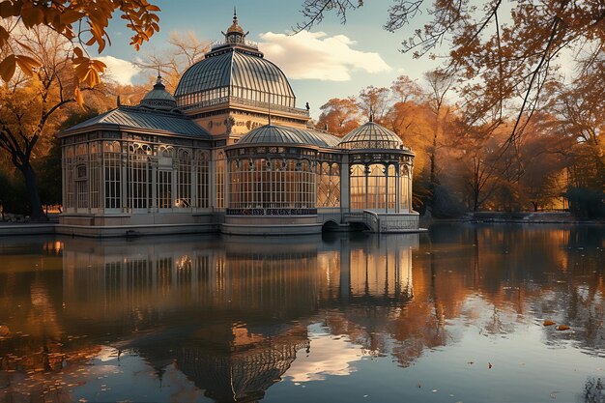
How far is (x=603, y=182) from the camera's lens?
51875 mm

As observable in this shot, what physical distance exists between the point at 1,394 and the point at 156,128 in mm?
32058

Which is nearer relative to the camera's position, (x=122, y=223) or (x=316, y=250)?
(x=316, y=250)

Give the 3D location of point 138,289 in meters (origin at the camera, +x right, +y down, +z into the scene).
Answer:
(-4.49, 2.41, 14.09)

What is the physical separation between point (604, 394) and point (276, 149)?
3053cm

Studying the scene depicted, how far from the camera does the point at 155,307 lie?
38.4 feet

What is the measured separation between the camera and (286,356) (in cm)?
825

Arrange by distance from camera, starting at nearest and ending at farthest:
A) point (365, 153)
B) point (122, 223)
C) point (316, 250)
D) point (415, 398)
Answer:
point (415, 398) < point (316, 250) < point (122, 223) < point (365, 153)

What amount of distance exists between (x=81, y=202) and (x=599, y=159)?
48.7 metres

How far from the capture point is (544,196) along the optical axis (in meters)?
64.2

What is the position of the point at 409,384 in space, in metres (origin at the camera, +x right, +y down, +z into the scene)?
(1.45, 2.47, 6.96)

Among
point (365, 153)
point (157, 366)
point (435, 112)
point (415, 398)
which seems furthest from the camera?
point (435, 112)

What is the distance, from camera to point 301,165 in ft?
122

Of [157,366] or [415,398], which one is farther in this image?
[157,366]

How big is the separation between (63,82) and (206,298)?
124 feet

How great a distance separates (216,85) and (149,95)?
609 centimetres

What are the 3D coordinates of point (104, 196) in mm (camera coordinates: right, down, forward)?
(-13011, -318, 33844)

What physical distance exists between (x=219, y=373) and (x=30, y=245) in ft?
79.2

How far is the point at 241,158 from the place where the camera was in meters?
36.7

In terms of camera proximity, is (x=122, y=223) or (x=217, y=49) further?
(x=217, y=49)

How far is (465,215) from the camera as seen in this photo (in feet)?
211

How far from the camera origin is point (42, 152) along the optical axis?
50219 mm

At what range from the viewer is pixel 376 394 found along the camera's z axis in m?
6.60
